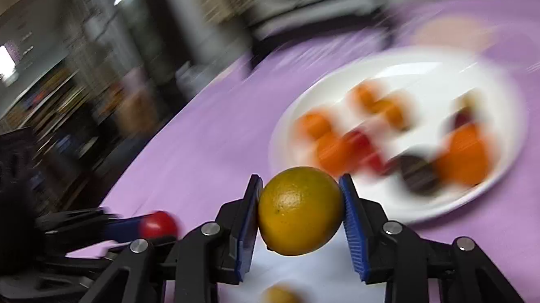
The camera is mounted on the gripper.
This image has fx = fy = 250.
The width of the yellow-green citrus fruit at column 301, row 210 is 3.7 cm.
From the viewpoint of this photo, the yellow-green citrus fruit at column 301, row 210 is 9.4 cm away.
Measured from the camera, the yellow fruit at column 283, row 299 is 13.9 cm away.
